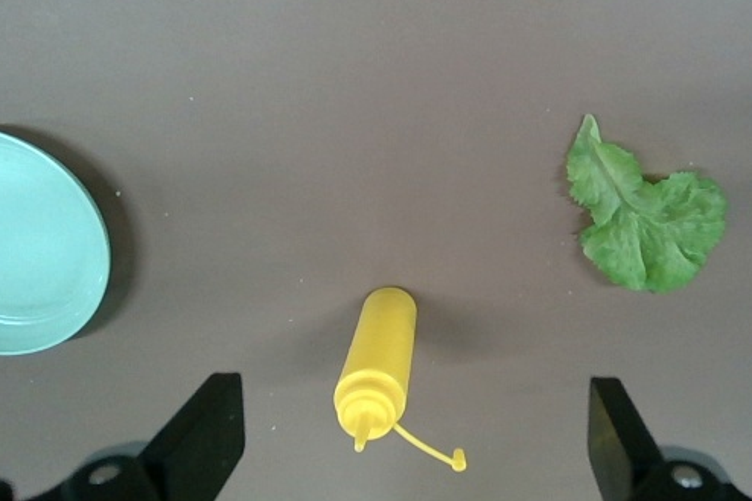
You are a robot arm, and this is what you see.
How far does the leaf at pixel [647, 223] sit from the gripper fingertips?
36.7 cm
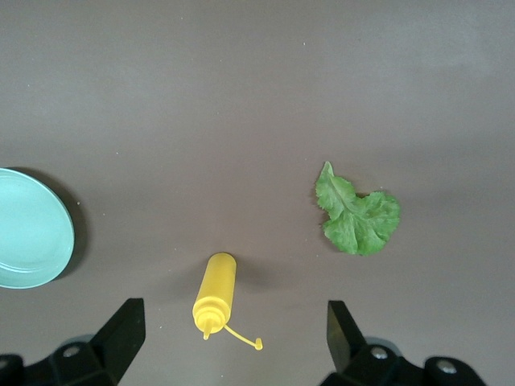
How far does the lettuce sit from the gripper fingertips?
36.8 cm
